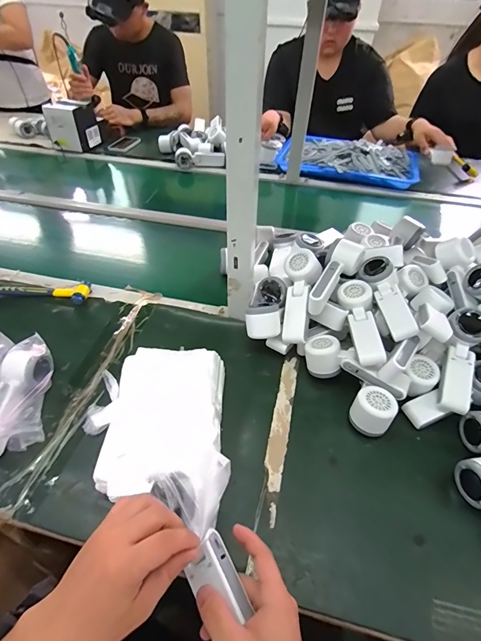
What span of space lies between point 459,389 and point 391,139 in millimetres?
1249

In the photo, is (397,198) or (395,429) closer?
(395,429)

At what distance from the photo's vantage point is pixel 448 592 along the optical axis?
406mm

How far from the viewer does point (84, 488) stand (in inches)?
18.87

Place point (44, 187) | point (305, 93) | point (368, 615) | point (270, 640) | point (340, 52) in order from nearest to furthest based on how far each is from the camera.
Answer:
point (270, 640) < point (368, 615) < point (305, 93) < point (340, 52) < point (44, 187)

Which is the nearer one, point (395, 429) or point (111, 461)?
point (111, 461)

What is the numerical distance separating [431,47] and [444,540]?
9.087ft

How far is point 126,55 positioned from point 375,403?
1747mm

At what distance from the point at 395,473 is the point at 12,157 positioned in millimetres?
2080

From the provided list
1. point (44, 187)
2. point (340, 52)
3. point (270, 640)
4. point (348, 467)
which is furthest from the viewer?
point (44, 187)

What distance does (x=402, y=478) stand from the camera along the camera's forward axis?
487 millimetres

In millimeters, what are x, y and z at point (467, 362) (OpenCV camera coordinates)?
(350, 65, 543)

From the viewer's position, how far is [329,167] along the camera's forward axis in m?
1.14

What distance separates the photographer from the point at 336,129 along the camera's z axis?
1608mm

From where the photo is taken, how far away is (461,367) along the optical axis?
0.54m

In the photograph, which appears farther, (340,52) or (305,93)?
(340,52)

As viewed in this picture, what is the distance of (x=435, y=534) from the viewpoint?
1.449 feet

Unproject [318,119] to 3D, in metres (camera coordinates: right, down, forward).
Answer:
(0.353, -0.908, 1.589)

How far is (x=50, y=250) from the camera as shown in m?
2.11

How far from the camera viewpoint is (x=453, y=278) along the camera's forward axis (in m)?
0.64

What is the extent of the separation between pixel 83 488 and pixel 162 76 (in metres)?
1.68

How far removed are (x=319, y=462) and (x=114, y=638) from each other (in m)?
0.32

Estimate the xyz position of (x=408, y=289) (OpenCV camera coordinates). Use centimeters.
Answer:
(30.7, -5.6, 64.5)
